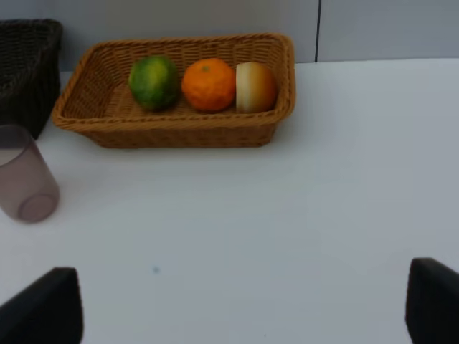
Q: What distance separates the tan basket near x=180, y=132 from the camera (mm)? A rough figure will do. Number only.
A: 467
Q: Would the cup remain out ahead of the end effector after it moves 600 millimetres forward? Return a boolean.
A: false
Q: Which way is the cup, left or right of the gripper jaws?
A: left
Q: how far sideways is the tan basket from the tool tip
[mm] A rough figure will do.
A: 55 to the left
